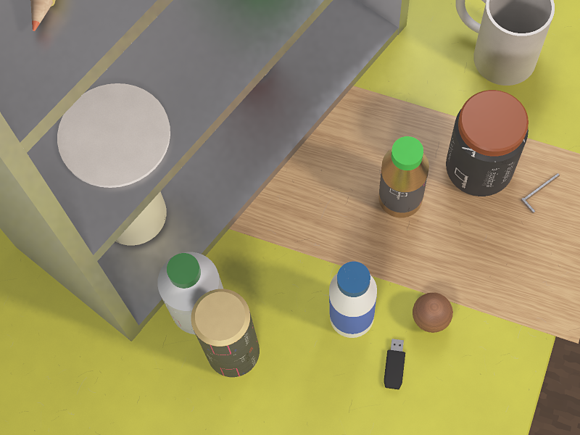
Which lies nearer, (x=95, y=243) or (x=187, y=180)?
(x=95, y=243)

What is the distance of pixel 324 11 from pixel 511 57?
0.715 feet

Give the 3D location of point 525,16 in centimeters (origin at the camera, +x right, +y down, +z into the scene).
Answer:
(25.3, -21.6, 115.4)

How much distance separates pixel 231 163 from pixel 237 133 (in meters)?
0.036

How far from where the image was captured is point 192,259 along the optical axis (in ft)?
3.224

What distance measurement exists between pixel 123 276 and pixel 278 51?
305 mm

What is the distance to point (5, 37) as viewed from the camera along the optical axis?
699mm

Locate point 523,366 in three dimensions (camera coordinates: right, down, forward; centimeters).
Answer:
(23.1, 14.7, 106.1)

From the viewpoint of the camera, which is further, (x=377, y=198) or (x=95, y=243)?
(x=377, y=198)

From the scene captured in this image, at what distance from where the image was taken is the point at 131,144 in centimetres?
90.3

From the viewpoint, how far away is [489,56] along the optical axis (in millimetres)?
1133

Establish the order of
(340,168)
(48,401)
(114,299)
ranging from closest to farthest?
1. (114,299)
2. (48,401)
3. (340,168)

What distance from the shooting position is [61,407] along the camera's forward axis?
1.065 m

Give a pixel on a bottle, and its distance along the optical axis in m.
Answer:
[352,300], 0.980 m

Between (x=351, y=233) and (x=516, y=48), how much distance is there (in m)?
0.253

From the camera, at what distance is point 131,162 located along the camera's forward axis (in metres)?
0.898

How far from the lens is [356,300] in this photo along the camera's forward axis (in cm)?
98.0

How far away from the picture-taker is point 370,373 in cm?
106.5
